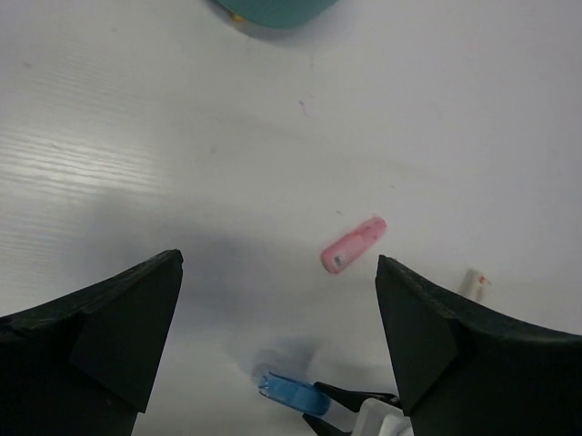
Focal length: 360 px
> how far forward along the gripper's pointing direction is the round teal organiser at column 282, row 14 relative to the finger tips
The forward offset of the round teal organiser at column 282, row 14 from the gripper's fingertips along the gripper's pointing direction is 22.0 cm.
